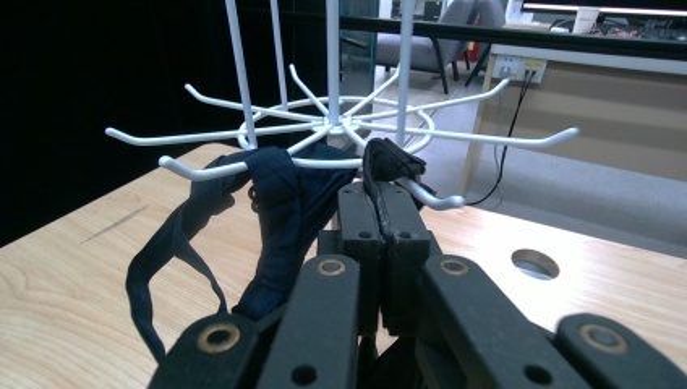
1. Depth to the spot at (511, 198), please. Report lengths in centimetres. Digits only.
169.7
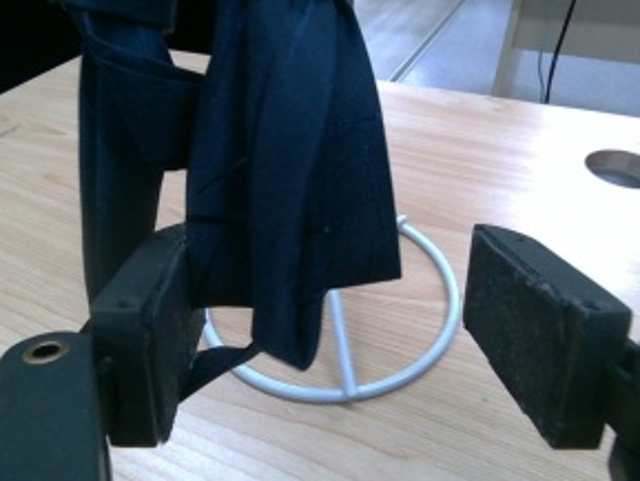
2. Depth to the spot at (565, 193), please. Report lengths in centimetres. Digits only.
32.1
